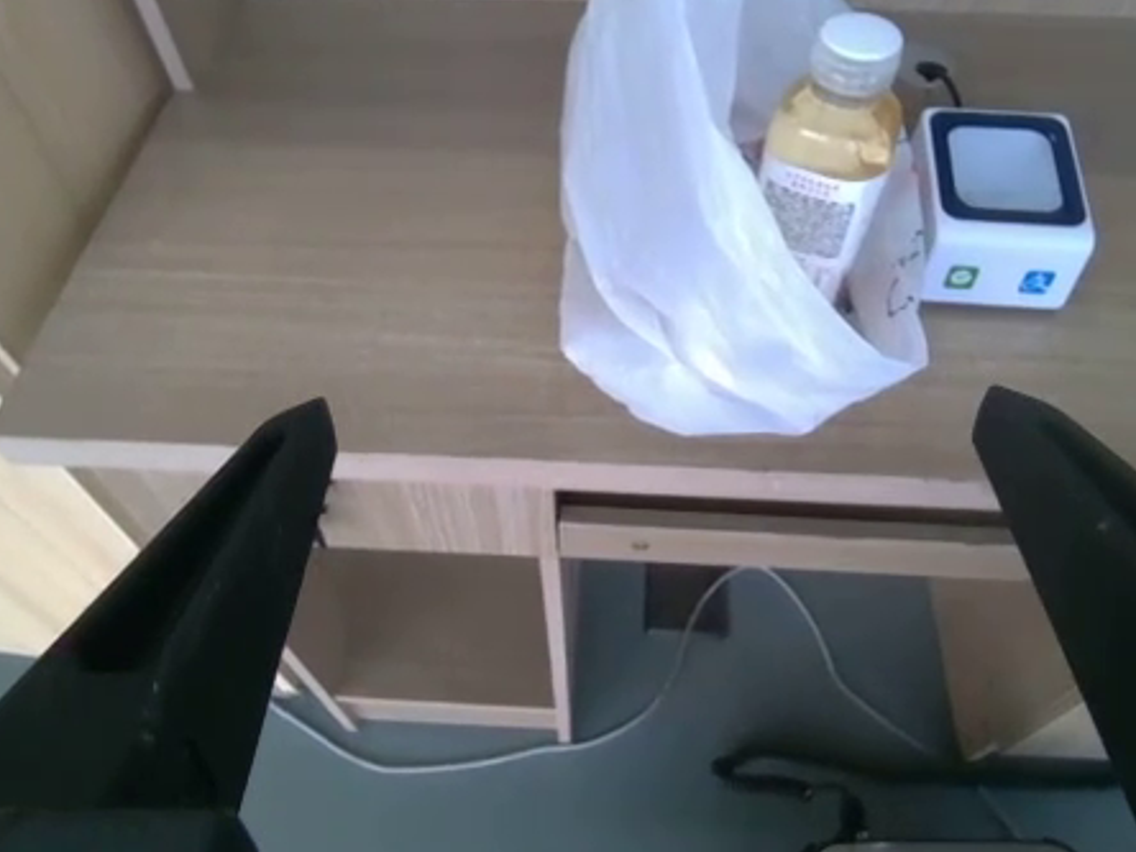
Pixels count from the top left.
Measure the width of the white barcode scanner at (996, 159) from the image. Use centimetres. 9.3 centimetres
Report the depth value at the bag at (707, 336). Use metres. 0.395 metres
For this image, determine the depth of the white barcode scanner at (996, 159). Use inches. 19.3 inches
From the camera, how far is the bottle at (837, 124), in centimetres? 38.1 centimetres
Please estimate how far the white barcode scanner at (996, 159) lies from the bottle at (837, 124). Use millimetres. 170 millimetres
